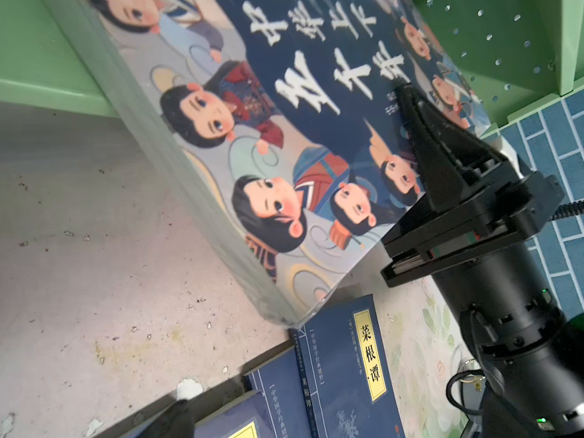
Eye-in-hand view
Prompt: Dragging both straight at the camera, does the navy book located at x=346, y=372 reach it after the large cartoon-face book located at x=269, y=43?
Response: Yes

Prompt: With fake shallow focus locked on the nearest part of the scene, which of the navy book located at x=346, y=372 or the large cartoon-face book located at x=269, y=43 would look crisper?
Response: The large cartoon-face book

